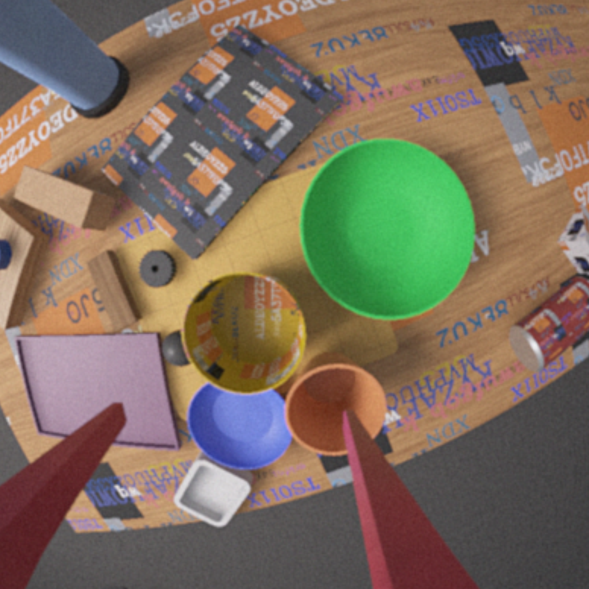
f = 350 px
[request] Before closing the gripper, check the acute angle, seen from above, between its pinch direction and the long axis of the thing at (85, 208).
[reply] 22 degrees
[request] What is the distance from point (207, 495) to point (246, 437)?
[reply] 114 mm
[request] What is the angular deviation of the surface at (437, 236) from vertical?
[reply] 48 degrees
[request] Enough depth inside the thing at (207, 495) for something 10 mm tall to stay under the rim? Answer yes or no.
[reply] yes
